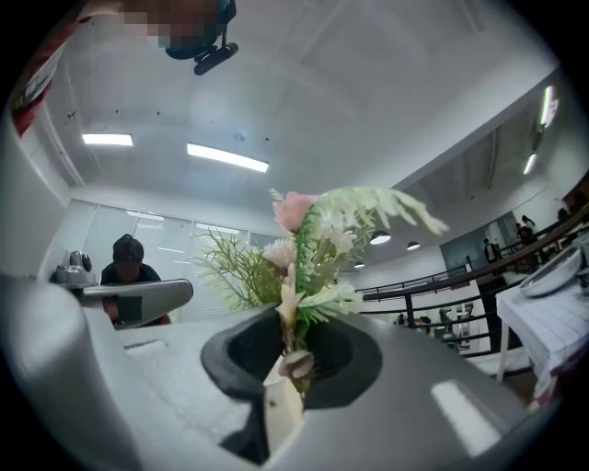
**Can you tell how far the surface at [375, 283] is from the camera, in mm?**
6993 mm

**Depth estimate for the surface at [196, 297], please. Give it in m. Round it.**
1.92 m

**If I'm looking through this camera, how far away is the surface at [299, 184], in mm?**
3469 mm

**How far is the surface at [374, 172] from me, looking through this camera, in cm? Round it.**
173 cm

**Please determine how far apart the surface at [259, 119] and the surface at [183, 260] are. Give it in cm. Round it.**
285 cm

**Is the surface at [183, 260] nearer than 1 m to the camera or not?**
no

